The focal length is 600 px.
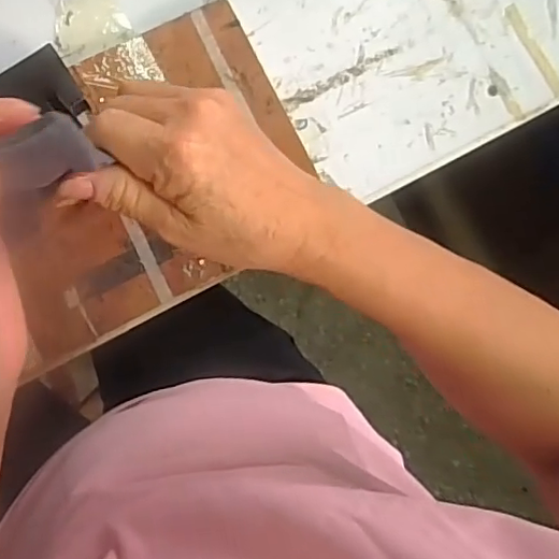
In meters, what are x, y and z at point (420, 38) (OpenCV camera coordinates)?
(0.103, -0.185, 0.463)

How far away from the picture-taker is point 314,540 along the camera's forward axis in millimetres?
293

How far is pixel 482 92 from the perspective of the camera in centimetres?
48.0

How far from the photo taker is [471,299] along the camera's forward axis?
31.9cm

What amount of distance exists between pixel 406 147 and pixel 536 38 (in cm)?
13.6

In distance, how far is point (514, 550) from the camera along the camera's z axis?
289 millimetres

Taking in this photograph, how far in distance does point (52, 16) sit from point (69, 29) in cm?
1.6

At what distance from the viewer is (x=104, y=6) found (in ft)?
1.302

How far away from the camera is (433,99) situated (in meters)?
0.471

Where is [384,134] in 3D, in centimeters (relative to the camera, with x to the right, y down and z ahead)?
(7.2, -11.0, 46.0)

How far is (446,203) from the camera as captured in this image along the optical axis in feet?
3.824

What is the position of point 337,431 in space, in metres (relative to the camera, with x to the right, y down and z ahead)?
(0.029, 0.091, 0.435)

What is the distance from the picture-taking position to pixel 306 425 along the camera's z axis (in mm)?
431

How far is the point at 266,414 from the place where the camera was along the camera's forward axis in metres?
0.433
